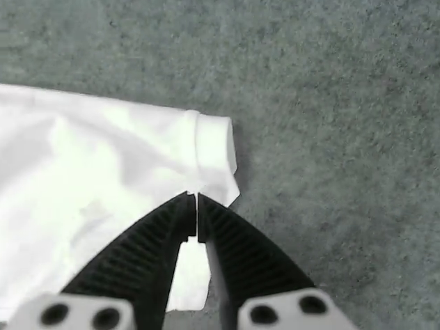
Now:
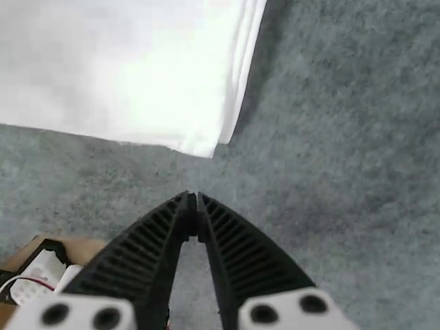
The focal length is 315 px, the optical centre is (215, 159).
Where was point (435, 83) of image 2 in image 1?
[359, 254]
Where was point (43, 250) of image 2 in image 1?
out of view
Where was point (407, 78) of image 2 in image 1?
[338, 252]
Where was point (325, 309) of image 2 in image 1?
on the gripper
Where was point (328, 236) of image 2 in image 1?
out of view
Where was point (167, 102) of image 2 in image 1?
hidden
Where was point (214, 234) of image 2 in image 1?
on the gripper
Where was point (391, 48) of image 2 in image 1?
[322, 234]
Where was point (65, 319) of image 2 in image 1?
on the gripper
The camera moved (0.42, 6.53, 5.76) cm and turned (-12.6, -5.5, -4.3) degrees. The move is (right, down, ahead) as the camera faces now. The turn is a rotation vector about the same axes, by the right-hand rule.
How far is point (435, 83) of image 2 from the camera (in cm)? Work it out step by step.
Match in image 1: (359, 254)
Lens distortion: small
Corrected for the turn = (359, 254) rotated by (12.6, 5.5, 4.3) degrees = (385, 196)
Disparity in y = 196 - 83 = 113 px
Pixels from centre = 196 - 159 = 37 px
Depth = (focal length · move down - pixels from centre · move ahead) / disparity = (315 · 6.53 - 37 · 5.76) / 113 = (2056.95 - 213.12) / 113 = 1843.83 / 113 = 16.3 cm
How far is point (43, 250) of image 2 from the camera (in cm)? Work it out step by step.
Match in image 1: out of view, so can't triangulate
Depth ≈ 24.7 cm
